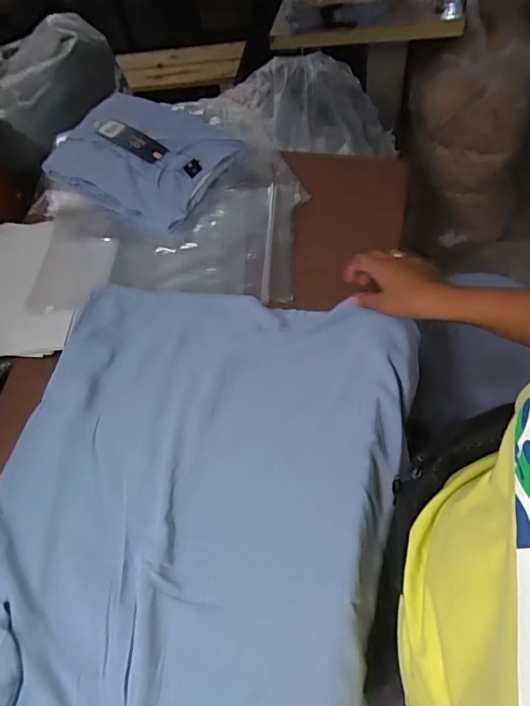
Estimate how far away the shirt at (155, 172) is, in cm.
77.8
